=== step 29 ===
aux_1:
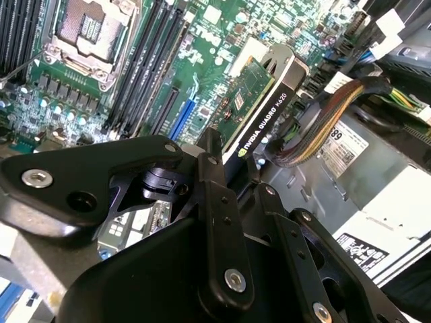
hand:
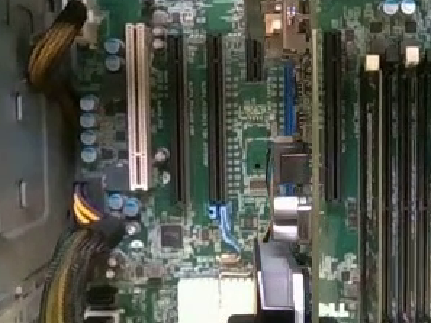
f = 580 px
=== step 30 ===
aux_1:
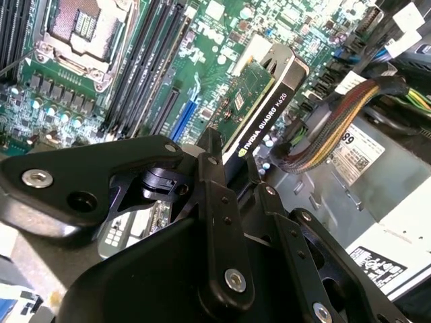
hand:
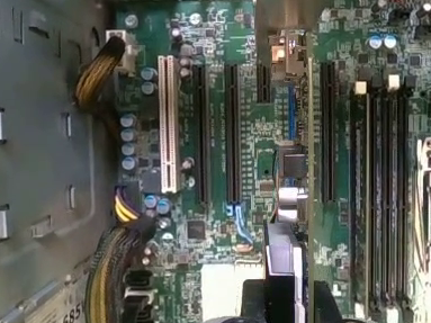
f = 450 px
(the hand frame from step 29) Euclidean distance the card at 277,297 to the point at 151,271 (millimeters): 175
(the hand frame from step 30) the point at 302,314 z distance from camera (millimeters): 147
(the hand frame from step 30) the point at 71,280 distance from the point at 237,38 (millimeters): 174
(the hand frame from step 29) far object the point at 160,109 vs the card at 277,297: point at 160,109
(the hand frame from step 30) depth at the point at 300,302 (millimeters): 146
